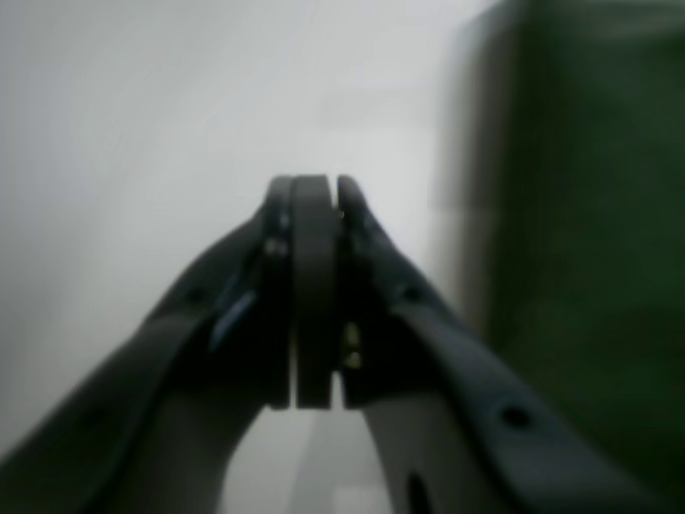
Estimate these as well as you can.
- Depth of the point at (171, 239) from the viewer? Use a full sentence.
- The camera is separated from the point at (171, 239) by 17.5 cm.
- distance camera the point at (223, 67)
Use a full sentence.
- By my estimate, the point at (223, 67) is 18.5 cm from the camera.
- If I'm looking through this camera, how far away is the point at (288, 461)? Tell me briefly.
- The point at (288, 461) is at a depth of 17.1 cm.
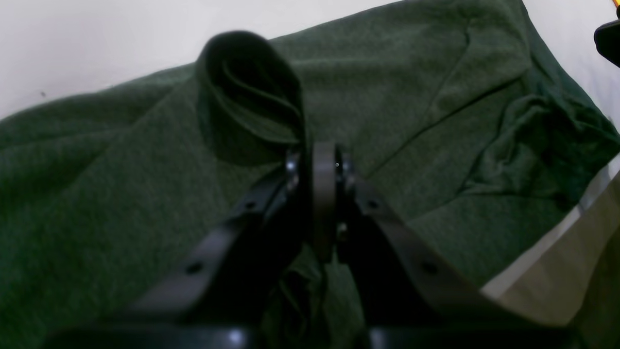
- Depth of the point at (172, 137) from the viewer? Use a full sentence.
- The camera is separated from the point at (172, 137) by 13.4 cm.
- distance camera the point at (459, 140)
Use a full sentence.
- By my estimate, the point at (459, 140) is 18.4 cm from the camera.
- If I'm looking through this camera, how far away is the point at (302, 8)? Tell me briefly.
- The point at (302, 8) is at a depth of 19.1 cm.
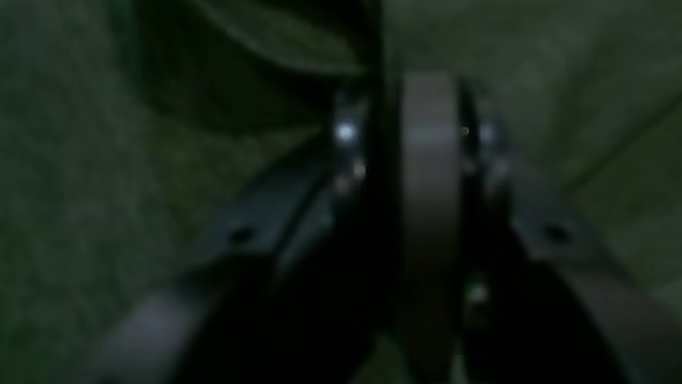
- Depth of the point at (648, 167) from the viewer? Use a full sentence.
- The camera is separated from the point at (648, 167) by 17.1 cm.
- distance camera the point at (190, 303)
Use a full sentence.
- By my estimate, the point at (190, 303) is 7.6 cm from the camera.
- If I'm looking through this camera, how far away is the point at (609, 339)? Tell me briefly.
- The point at (609, 339) is at a depth of 6.6 cm.
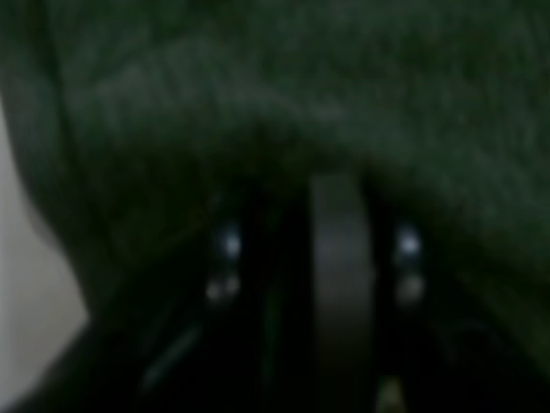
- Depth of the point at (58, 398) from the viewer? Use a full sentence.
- The camera is separated from the point at (58, 398) by 7.3 cm.
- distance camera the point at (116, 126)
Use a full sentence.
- By my estimate, the point at (116, 126) is 11.6 cm from the camera.
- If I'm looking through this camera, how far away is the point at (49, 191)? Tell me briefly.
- The point at (49, 191) is at a depth of 11.7 cm.
